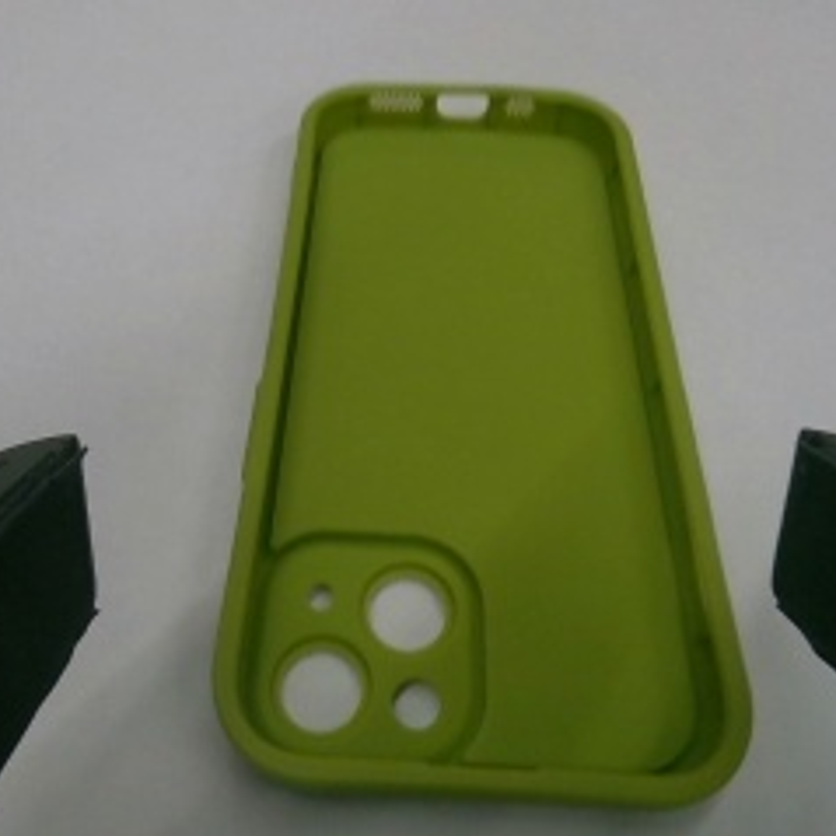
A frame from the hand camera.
Prompt: Please check if the flat green silicone phone case at column 480, row 435's width goes beyond 10 centimeters.
Response: No.

Prompt: the depth at the flat green silicone phone case at column 480, row 435?
Response: 14.4 centimeters from the camera.

